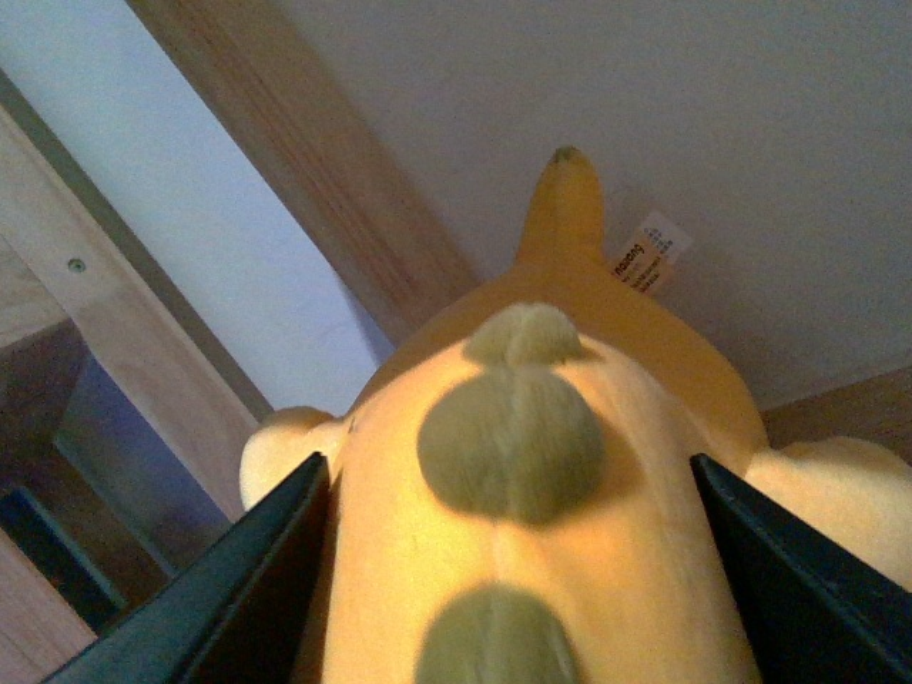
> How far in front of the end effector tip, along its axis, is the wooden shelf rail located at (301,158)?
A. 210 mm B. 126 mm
A.
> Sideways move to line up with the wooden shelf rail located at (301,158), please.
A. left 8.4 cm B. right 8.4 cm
A.
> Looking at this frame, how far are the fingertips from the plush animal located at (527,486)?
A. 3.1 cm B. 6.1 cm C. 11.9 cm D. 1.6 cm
A.
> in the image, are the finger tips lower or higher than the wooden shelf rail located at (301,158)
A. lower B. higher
A.
